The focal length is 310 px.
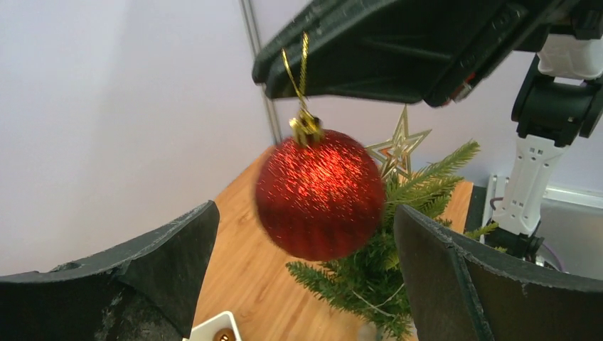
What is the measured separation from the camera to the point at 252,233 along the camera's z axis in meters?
0.830

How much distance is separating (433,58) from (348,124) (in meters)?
0.893

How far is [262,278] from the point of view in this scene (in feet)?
2.335

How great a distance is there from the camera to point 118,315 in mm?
71

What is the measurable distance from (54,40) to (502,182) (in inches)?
42.66

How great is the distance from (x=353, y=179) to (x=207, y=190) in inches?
35.19

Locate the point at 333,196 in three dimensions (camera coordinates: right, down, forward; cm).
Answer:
(0.9, 0.8, 10.9)

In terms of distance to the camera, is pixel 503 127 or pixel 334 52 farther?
pixel 503 127

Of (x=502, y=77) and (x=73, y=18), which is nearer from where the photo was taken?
(x=73, y=18)

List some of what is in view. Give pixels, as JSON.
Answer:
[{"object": "gold wire star", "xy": [398, 149]}]

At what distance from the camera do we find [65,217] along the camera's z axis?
2.030 feet

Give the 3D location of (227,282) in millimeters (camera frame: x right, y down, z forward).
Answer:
(-186, 255, 718)

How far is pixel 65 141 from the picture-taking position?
596 millimetres

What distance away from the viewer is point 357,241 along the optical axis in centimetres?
11.6

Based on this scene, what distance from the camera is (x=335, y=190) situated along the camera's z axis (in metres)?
0.109

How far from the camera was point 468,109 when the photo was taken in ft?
2.614

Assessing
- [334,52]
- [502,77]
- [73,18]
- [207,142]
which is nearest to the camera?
[334,52]

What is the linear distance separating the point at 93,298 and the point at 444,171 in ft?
0.848
